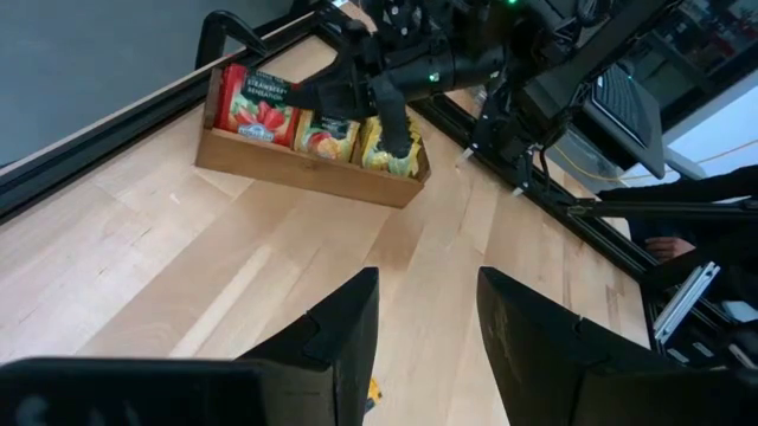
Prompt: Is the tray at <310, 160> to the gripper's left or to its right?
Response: Left

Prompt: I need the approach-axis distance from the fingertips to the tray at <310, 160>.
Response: 28.9 cm

